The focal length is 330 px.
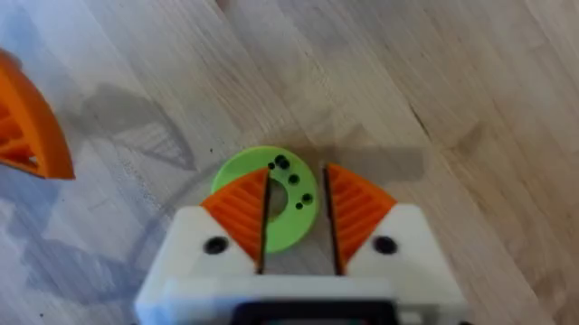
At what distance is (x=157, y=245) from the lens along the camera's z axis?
0.930 feet

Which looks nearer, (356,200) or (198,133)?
(356,200)

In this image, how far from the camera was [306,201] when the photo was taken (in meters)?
0.273

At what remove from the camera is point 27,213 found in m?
0.278

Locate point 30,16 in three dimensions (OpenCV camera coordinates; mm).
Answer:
(-219, -118, 275)

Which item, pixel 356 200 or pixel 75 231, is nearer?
pixel 356 200

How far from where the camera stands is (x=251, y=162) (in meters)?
0.264

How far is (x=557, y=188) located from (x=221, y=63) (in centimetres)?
32.0

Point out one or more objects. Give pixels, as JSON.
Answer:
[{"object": "disc", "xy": [275, 195]}]

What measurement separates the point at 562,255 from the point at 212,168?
32.4 centimetres

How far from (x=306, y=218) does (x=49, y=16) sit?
27.2 cm

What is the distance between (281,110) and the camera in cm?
28.6

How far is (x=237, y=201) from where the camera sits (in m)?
0.170

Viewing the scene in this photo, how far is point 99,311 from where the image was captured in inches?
11.10

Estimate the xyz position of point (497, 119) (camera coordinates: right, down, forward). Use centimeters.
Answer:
(18.2, -3.4, 29.5)

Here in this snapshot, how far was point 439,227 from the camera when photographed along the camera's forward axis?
0.295 m

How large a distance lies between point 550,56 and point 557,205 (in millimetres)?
135
